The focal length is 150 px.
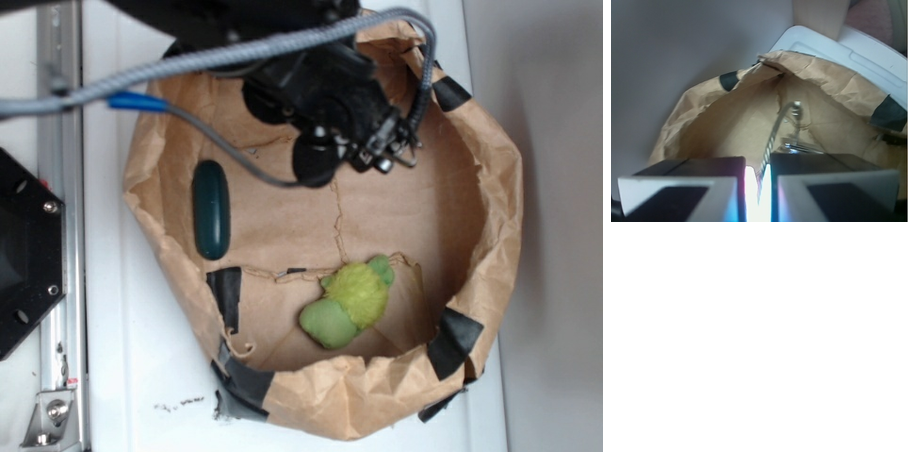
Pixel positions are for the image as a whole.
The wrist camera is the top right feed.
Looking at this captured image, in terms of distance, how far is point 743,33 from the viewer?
0.598 ft

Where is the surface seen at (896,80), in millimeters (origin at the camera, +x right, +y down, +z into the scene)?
(198, -45, 191)

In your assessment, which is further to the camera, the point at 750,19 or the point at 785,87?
the point at 785,87

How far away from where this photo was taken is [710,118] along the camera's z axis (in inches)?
8.48

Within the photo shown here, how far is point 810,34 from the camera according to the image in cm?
23.2

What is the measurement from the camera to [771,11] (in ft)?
0.629

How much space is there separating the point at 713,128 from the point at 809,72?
158mm

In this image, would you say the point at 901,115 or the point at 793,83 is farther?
the point at 793,83

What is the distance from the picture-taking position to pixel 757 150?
0.224 metres

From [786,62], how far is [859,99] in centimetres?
6.2

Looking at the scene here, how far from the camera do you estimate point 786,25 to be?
0.762ft

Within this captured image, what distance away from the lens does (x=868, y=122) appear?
108 millimetres

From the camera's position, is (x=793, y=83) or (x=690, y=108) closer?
(x=690, y=108)

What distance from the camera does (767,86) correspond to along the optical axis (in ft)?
0.775

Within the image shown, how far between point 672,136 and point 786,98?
0.508 feet

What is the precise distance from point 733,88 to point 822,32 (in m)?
0.182

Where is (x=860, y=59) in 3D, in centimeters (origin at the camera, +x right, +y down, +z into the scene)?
(15.5, -7.8, 20.9)
